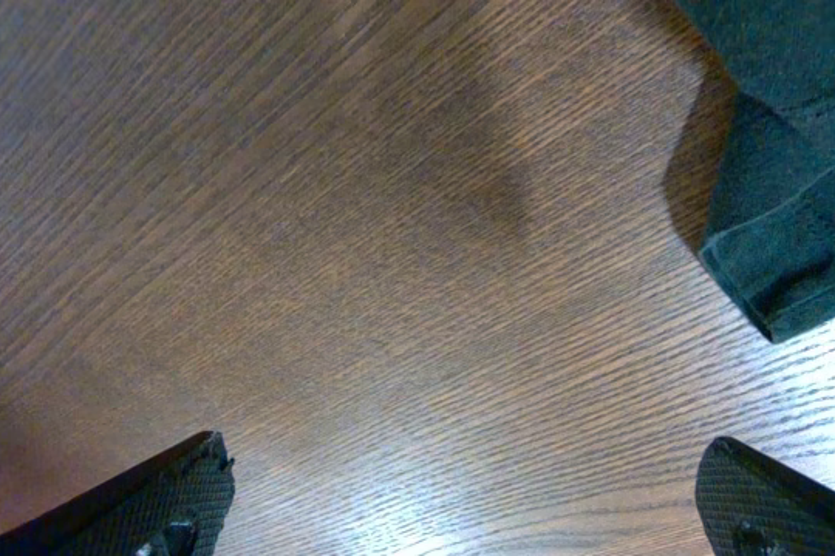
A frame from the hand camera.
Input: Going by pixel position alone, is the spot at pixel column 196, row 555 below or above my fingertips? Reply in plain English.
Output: In the photo, the spot at pixel column 196, row 555 is below the fingertips.
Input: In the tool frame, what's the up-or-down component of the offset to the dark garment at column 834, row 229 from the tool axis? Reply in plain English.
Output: A correction of 1.2 inches up.
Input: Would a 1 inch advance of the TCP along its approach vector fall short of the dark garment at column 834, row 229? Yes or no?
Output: Yes.
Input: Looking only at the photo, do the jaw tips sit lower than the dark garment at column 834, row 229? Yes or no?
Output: Yes.
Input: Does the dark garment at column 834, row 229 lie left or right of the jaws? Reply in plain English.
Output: Right, no doubt.
